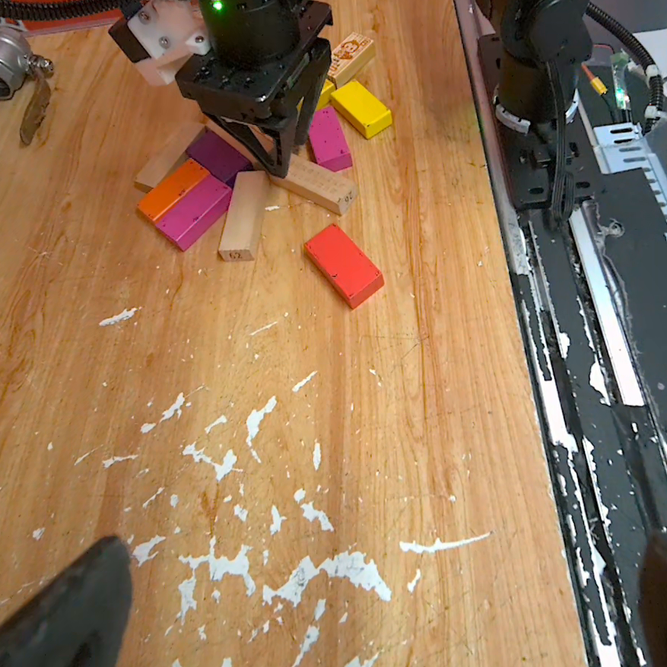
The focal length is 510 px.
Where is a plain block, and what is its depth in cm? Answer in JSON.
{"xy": [326, 134], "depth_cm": 44.4}
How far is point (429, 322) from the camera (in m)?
0.357
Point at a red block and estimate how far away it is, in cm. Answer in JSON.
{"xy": [341, 261], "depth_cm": 37.5}
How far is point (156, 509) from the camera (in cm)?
31.2
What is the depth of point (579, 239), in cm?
37.9
